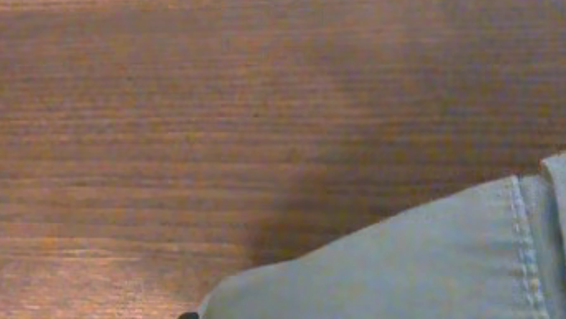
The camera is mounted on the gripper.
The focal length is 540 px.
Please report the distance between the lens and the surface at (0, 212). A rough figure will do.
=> It's about 0.20 m away.
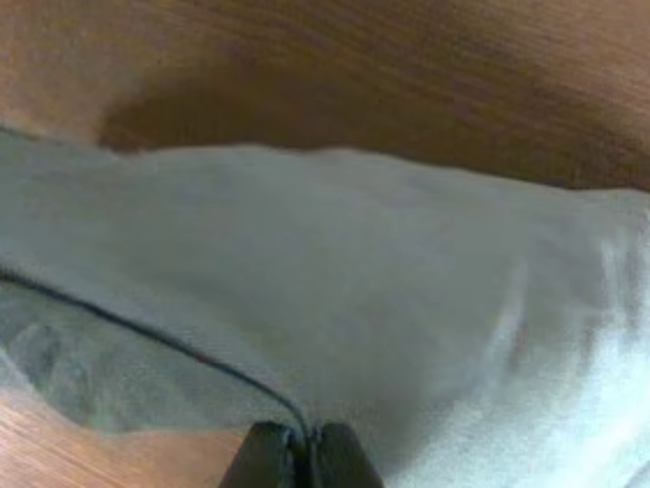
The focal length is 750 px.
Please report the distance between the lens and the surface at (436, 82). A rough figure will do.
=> It's about 0.37 m away.
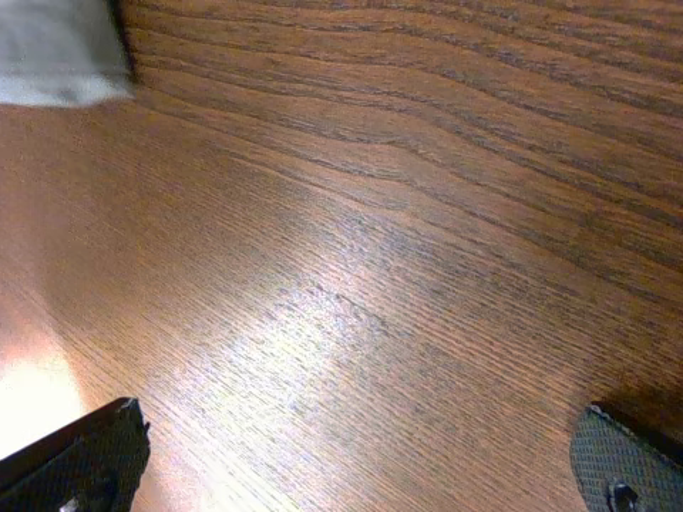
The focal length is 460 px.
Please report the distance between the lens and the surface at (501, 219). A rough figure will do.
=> It's about 0.10 m away.
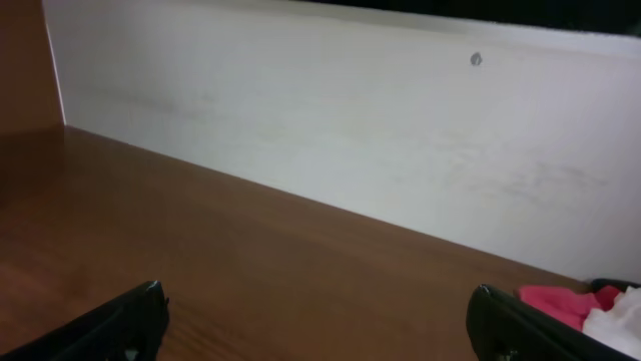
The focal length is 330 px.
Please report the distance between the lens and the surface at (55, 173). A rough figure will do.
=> It's about 0.68 m away.
